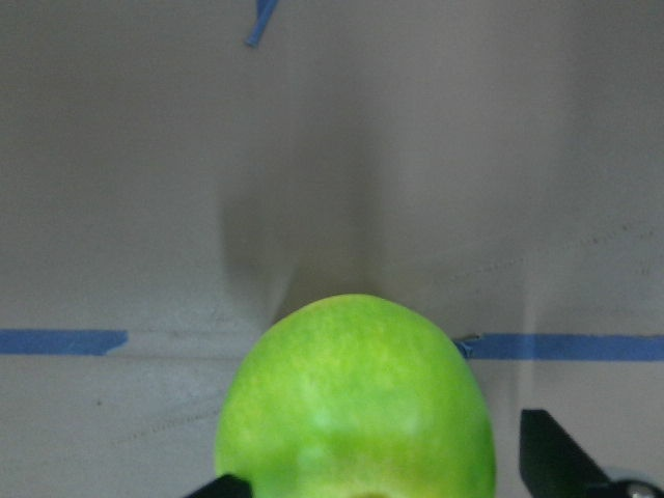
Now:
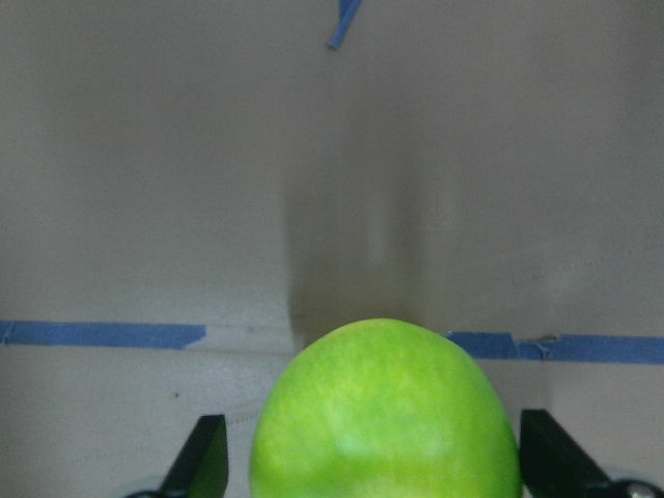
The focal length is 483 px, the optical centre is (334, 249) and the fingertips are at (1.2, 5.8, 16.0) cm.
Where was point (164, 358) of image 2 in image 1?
[83, 365]
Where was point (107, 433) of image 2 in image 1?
[25, 443]
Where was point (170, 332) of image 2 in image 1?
[89, 338]
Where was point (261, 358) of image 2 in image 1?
[186, 363]
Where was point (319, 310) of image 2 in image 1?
[247, 314]
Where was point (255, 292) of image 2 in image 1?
[179, 295]
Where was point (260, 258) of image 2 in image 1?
[185, 261]
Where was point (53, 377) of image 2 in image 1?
out of view
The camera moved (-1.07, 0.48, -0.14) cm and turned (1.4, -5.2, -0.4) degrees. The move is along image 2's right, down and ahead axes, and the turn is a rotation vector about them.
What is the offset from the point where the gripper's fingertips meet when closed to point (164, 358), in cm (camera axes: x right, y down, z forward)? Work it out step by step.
Match in image 1: (83, 365)
Lens distortion: small
Corrected for the turn = (83, 365) rotated by (-1.4, 5.2, 0.4) degrees = (134, 371)
Disparity in x = 134 − 164 = -30 px
Pixels from centre = 134 − 334 = -200 px
Depth = (focal length × move right − pixels from centre × move ahead) / disparity = (483 × (-1.07) − (-200) × (-0.14)) / (-30) = (-516.81 − 28) / (-30) = -544.81 / (-30) = 18.2 cm
Right of the camera = (x − centre x) × depth / focal length = (164 − 334) × 18.2 / 483 = -6.4 cm
Down from the camera = (y − centre y) × depth / focal length = (358 − 249) × 18.2 / 483 = 4.1 cm
From the fingertips = (right, down, depth) − fingertips = (-6.4, 4.1, 18.2) − (1.2, 5.8, 16.0) = (-7.6, -1.7, 2.2) cm
Between the fingers? no
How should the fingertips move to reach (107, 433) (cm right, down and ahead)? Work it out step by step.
Match in image 1: (25, 443)
Lens distortion: small
Corrected for the turn = (25, 443) rotated by (-1.4, 5.2, 0.4) degrees = (80, 444)
Disparity in x = 80 − 107 = -27 px
Pixels from centre = 80 − 334 = -254 px
Depth = (focal length × move right − pixels from centre × move ahead) / disparity = (483 × (-1.07) − (-254) × (-0.14)) / (-27) = (-516.81 − 35.56) / (-27) = -552.37 / (-27) = 20.5 cm
Right of the camera = (x − centre x) × depth / focal length = (107 − 334) × 20.5 / 483 = -9.6 cm
Down from the camera = (y − centre y) × depth / focal length = (433 − 249) × 20.5 / 483 = 7.8 cm
From the fingertips = (right, down, depth) − fingertips = (-9.6, 7.8, 20.5) − (1.2, 5.8, 16.0) = (-10.8, 2.0, 4.5) cm
Between the fingers? no
